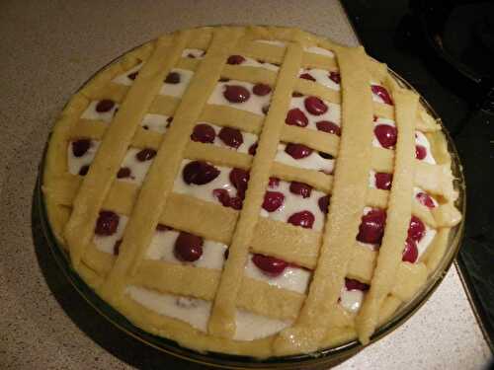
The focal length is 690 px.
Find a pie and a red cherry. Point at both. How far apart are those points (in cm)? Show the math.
Pie: pixel (250, 189), depth ≈ 41.3 cm
Red cherry: pixel (199, 173), depth ≈ 42.3 cm
Offset in the image plane ≈ 3.3 cm
Depth offset = 42.3 - 41.3 = 1.0 cm
Distance = sqrt(offset in the image plane^2 + depth offset^2) = sqrt(3.3^2 + 1.0^2) = 3.4 cm
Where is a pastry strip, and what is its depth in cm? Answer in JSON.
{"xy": [339, 207], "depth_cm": 41.0}
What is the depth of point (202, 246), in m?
0.41
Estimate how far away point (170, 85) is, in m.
0.48
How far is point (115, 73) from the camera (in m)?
0.51
